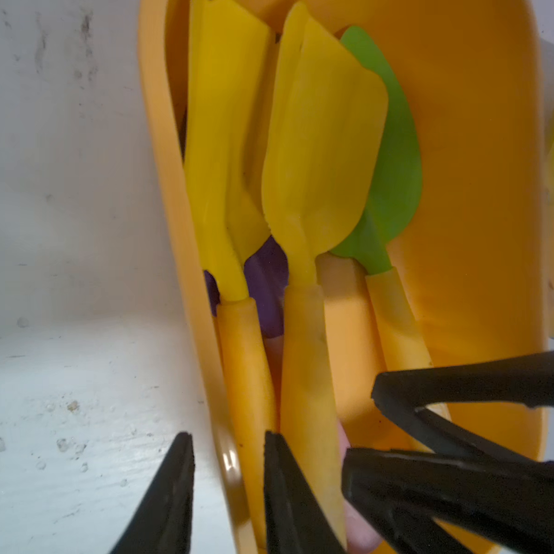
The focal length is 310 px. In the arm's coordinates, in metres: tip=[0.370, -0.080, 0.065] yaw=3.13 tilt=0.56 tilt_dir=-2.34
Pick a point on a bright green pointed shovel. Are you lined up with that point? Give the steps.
Bright green pointed shovel: pixel (396, 183)
Spot straight below the gripper: (236, 449)
Error right in the picture ≈ 0.110 m
Error up in the picture ≈ 0.090 m
Picture right, in the arm's axes = (cos(yaw), sin(yaw)) = (cos(3.13), sin(3.13)) = (-1.000, 0.012)
Picture up, in the arm's axes = (-sin(yaw), cos(yaw)) = (-0.012, -1.000)
Move = error right × picture right + error up × picture up = 0.110 × (-1.000, 0.012) + 0.090 × (-0.012, -1.000) = (-0.111, -0.089) m
New position = tip + move = (0.370, -0.080) + (-0.111, -0.089) = (0.259, -0.169) m
Distance to move = √((-0.111)² + (-0.089)²) = 0.142 m
Lined up (within 0.02 m)? 0.142 ≥ 0.02, so no
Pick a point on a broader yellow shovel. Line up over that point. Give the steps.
Broader yellow shovel: pixel (329, 100)
Spot straight below the gripper: (236, 449)
Error right in the picture ≈ 0.056 m
Error up in the picture ≈ 0.117 m
Picture right, in the arm's axes = (cos(yaw), sin(yaw)) = (cos(3.13), sin(3.13)) = (-1.000, 0.012)
Picture up, in the arm's axes = (-sin(yaw), cos(yaw)) = (-0.012, -1.000)
Move = error right × picture right + error up × picture up = 0.056 × (-1.000, 0.012) + 0.117 × (-0.012, -1.000) = (-0.057, -0.116) m
New position = tip + move = (0.370, -0.080) + (-0.057, -0.116) = (0.313, -0.196) m
Distance to move = √((-0.057)² + (-0.116)²) = 0.129 m
Lined up before the move (within 0.02 m)? 0.129 ≥ 0.02, so no
